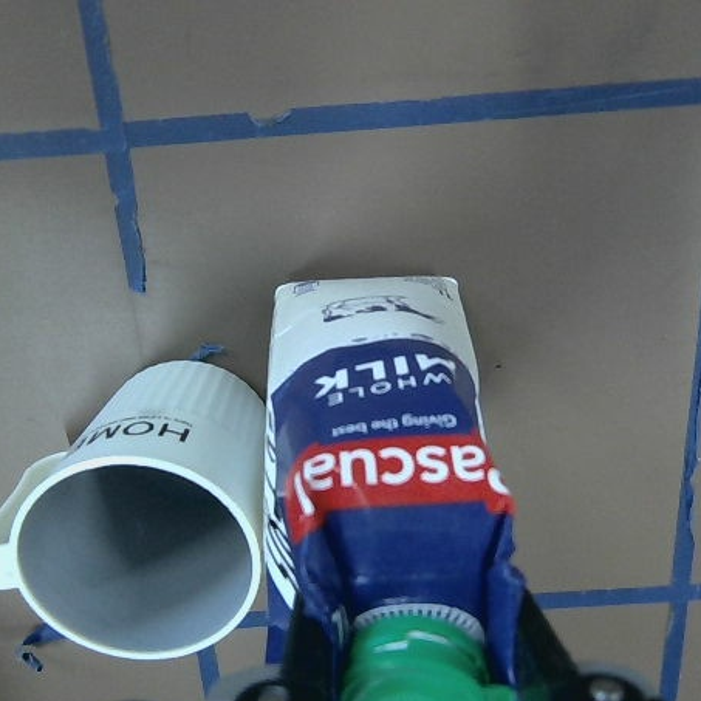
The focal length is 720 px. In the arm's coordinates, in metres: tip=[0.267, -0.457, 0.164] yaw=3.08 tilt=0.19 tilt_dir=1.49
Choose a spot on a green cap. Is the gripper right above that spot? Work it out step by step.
Green cap: at (417, 687)
Where the gripper would land: (413, 630)
Error right in the picture ~ 0.000 m
Error up in the picture ~ 0.007 m (as if seen from straight overhead; perspective puts the point's pixel below the landing spot)
Picture right, in the arm's axes = (cos(yaw), sin(yaw)) = (cos(3.08), sin(3.08)) = (-0.998, 0.062)
Picture up, in the arm's axes = (-sin(yaw), cos(yaw)) = (-0.062, -0.998)
Move = error right * picture right + error up * picture up = 0.000 * (-0.998, 0.062) + 0.007 * (-0.062, -0.998) = (0.000, -0.007) m
New position = tip + move = (0.267, -0.457) + (0.000, -0.007) = (0.267, -0.464) m
Distance to move = sqrt(0.000**2 + (-0.007)**2) = 0.007 m
Lined up (within 0.02 m)? 0.007 < 0.02, so yes
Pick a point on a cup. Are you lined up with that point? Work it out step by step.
Cup: at (126, 534)
Where the gripper would land: (413, 630)
Error right in the picture ~ -0.112 m
Error up in the picture ~ -0.051 m (as if seen from straight overhead; perspective puts the point's pixel above the landing spot)
Picture right, in the arm's axes = (cos(yaw), sin(yaw)) = (cos(3.08), sin(3.08)) = (-0.998, 0.062)
Picture up, in the arm's axes = (-sin(yaw), cos(yaw)) = (-0.062, -0.998)
Move = error right * picture right + error up * picture up = -0.112 * (-0.998, 0.062) + (-0.051) * (-0.062, -0.998) = (0.115, 0.044) m
New position = tip + move = (0.267, -0.457) + (0.115, 0.044) = (0.382, -0.413) m
Distance to move = sqrt(0.115**2 + 0.044**2) = 0.123 m
Lined up (within 0.02 m)? 0.123 >= 0.02, so no
